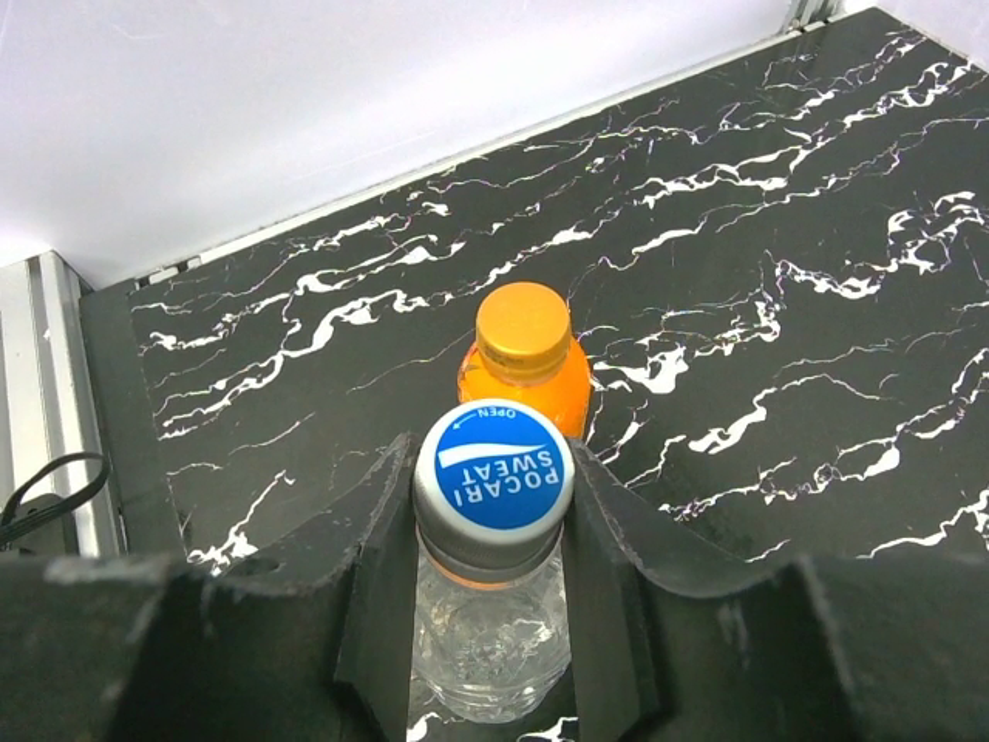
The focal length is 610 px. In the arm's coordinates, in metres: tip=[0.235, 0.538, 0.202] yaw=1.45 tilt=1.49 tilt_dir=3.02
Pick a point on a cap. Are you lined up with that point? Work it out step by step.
Cap: at (492, 490)
Spot straight below the gripper: (517, 630)
Error right in the image ~ 0.002 m
Error up in the image ~ -0.024 m (measured in the arm's xy plane; from this camera angle, the point appears above the landing spot)
Image right, in the arm's axes = (cos(yaw), sin(yaw)) = (cos(1.45), sin(1.45)) = (0.121, 0.993)
Image up, in the arm's axes = (-sin(yaw), cos(yaw)) = (-0.993, 0.121)
Move = error right * image right + error up * image up = 0.002 * (0.121, 0.993) + (-0.024) * (-0.993, 0.121) = (0.024, -0.001) m
Goal = tip + move = (0.235, 0.538) + (0.024, -0.001) = (0.259, 0.537) m
Distance to move = sqrt(0.024**2 + (-0.001)**2) = 0.024 m
Lined up (within 0.02 m)? 0.024 >= 0.02, so no
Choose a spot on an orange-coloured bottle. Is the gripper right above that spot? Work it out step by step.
Orange-coloured bottle: at (527, 359)
Spot straight below the gripper: (517, 630)
Error right in the image ~ 0.010 m
Error up in the image ~ 0.077 m
Image right, in the arm's axes = (cos(yaw), sin(yaw)) = (cos(1.45), sin(1.45)) = (0.121, 0.993)
Image up, in the arm's axes = (-sin(yaw), cos(yaw)) = (-0.993, 0.121)
Move = error right * image right + error up * image up = 0.010 * (0.121, 0.993) + 0.077 * (-0.993, 0.121) = (-0.075, 0.019) m
Goal = tip + move = (0.235, 0.538) + (-0.075, 0.019) = (0.160, 0.557) m
Distance to move = sqrt((-0.075)**2 + 0.019**2) = 0.077 m
Lined up (within 0.02 m)? 0.077 >= 0.02, so no
